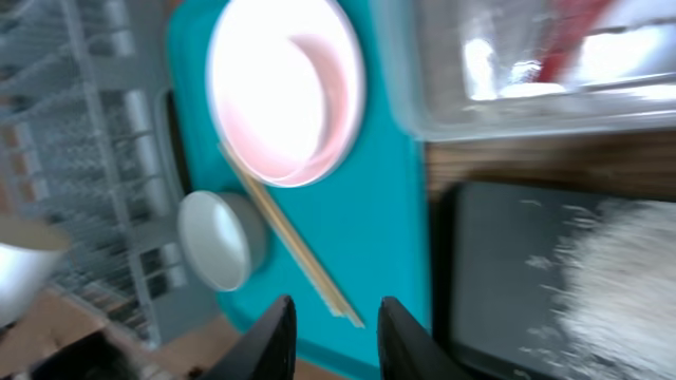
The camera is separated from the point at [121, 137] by 38.3 centimeters.
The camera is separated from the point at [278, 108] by 34.2 centimeters.
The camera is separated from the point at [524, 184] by 23.6 centimeters.
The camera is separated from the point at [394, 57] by 26.3 centimeters.
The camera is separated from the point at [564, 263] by 23.2 centimeters.
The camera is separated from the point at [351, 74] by 27.8 centimeters.
